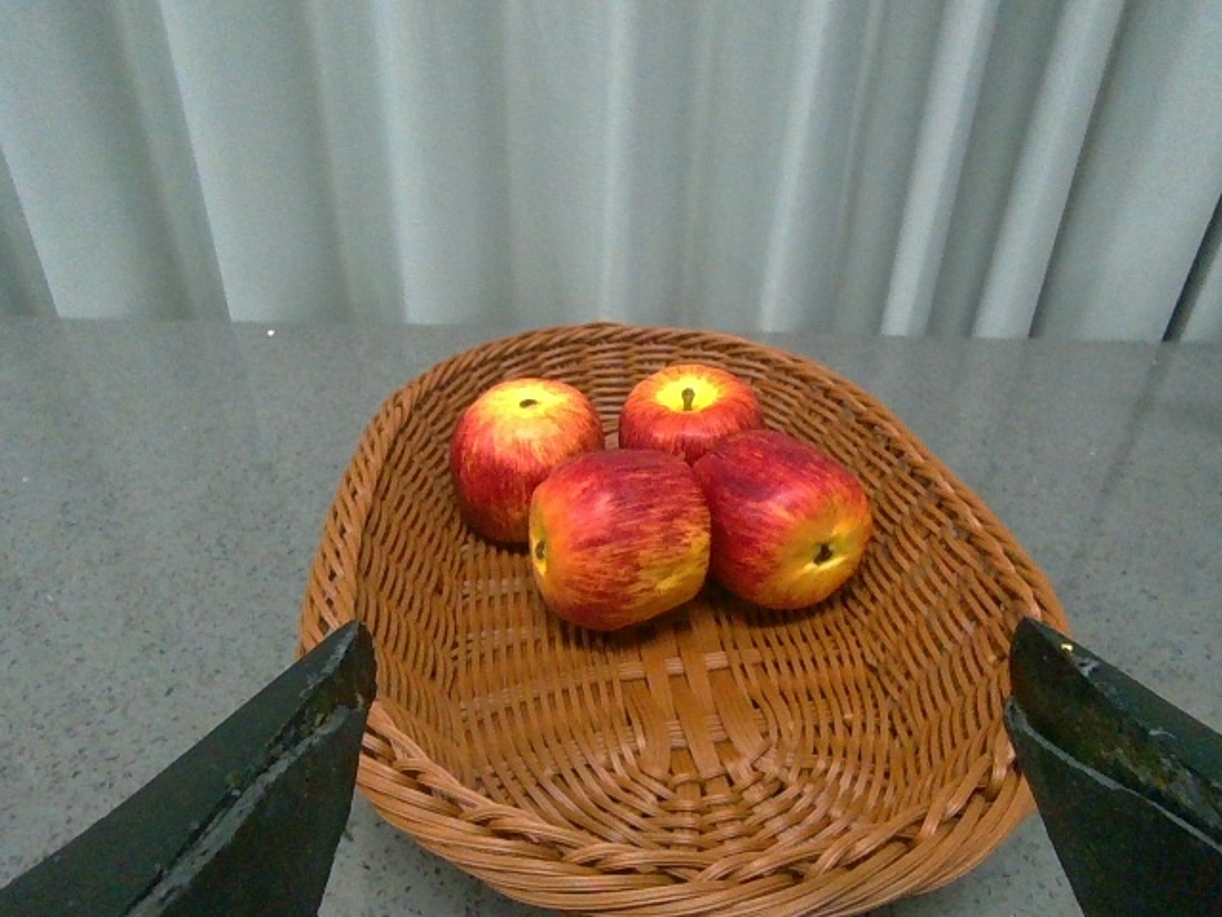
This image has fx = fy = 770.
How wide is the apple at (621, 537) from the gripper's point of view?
About 66mm
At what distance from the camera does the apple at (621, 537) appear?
About 264mm
